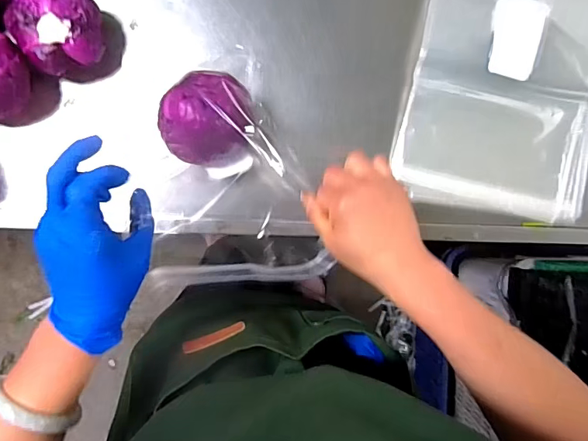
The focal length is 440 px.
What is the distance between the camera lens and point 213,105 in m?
0.485

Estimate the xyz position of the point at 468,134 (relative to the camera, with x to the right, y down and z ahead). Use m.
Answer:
(0.248, -0.123, 0.613)

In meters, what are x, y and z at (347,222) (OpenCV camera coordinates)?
(0.046, 0.001, 0.376)

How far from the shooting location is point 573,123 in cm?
61.8

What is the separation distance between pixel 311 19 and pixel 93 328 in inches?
18.90

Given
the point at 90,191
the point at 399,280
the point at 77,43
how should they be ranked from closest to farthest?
the point at 90,191 → the point at 399,280 → the point at 77,43

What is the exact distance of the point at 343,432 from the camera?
0.256 metres

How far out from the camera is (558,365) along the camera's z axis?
0.367m

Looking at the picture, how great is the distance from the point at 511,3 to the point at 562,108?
0.542ft

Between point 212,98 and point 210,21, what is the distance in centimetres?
17.1

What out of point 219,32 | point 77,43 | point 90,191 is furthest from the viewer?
point 219,32

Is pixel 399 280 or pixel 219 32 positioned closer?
pixel 399 280

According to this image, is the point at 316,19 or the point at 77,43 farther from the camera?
the point at 316,19

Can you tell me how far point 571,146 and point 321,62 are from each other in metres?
0.379

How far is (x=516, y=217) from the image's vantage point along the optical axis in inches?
24.97

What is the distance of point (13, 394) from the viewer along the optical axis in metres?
0.326

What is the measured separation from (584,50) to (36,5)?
704 mm

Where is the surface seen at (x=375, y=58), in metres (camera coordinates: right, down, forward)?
(0.117, -0.231, 0.610)

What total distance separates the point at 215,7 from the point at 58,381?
1.591ft

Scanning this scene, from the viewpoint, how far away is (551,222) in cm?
63.1

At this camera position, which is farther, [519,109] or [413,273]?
[519,109]

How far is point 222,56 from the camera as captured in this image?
0.595 meters

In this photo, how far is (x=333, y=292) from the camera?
2.262 ft
